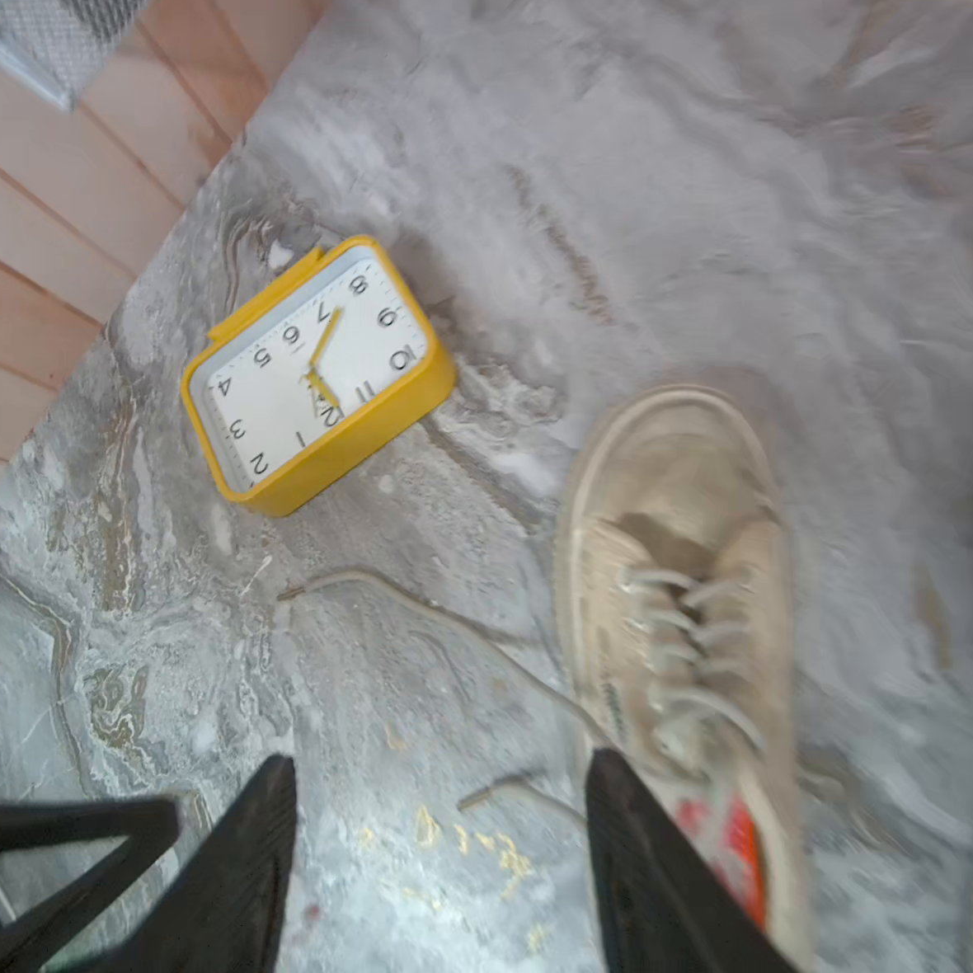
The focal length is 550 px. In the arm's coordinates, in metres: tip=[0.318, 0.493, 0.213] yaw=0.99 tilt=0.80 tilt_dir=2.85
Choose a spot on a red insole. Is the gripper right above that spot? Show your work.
Red insole: at (735, 840)
Going straight down, the gripper lands at: (561, 699)
Error right in the picture ≈ 0.063 m
Error up in the picture ≈ -0.038 m
Picture right, in the arm's axes = (cos(yaw), sin(yaw)) = (cos(0.99), sin(0.99)) = (0.549, 0.836)
Picture up, in the arm's axes = (-sin(yaw), cos(yaw)) = (-0.836, 0.549)
Move = error right * picture right + error up * picture up = 0.063 * (0.549, 0.836) + (-0.038) * (-0.836, 0.549) = (0.066, 0.032) m
Goal = tip + move = (0.318, 0.493) + (0.066, 0.032) = (0.384, 0.525) m
Distance to move = sqrt(0.066^2 + 0.032^2) = 0.073 m
Lined up (within 0.02 m)? 0.073 >= 0.02, so no
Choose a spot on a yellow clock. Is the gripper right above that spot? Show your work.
Yellow clock: at (317, 378)
Going straight down, the gripper lands at: (561, 699)
Error right in the picture ≈ -0.126 m
Error up in the picture ≈ 0.160 m
Picture right, in the arm's axes = (cos(yaw), sin(yaw)) = (cos(0.99), sin(0.99)) = (0.549, 0.836)
Picture up, in the arm's axes = (-sin(yaw), cos(yaw)) = (-0.836, 0.549)
Move = error right * picture right + error up * picture up = -0.126 * (0.549, 0.836) + 0.160 * (-0.836, 0.549) = (-0.203, -0.017) m
Goal = tip + move = (0.318, 0.493) + (-0.203, -0.017) = (0.115, 0.476) m
Distance to move = sqrt((-0.203)^2 + (-0.017)^2) = 0.204 m
Lined up (within 0.02 m)? 0.204 >= 0.02, so no
